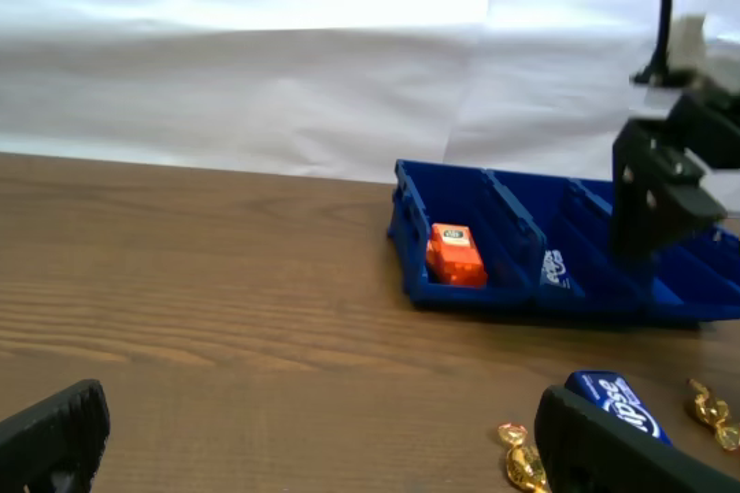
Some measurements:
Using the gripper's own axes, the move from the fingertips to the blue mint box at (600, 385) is 18.8 cm right, 14.6 cm down and 17.1 cm forward.
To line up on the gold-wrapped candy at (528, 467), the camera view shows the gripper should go down.
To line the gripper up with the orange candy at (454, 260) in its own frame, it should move 10.6 cm right and 10.9 cm down.
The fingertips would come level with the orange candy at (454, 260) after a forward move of 27.8 cm.
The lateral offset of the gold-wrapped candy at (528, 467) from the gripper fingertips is 12.2 cm right.
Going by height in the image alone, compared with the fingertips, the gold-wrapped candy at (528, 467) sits lower.
